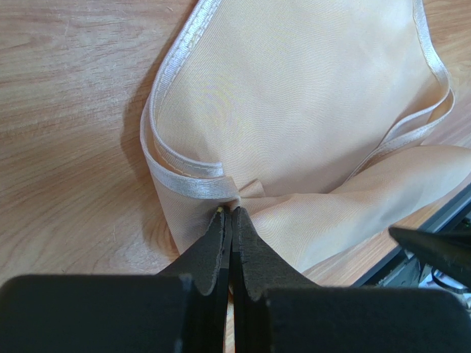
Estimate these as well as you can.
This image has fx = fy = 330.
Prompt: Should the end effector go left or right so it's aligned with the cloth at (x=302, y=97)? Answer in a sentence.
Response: The side of the gripper that the cloth at (x=302, y=97) is on is the right.

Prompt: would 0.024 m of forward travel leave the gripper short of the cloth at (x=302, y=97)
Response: yes

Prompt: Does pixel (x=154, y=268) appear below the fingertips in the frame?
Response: Yes.

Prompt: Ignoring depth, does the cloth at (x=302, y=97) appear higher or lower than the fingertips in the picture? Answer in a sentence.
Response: In the picture, the cloth at (x=302, y=97) appears higher than the fingertips.

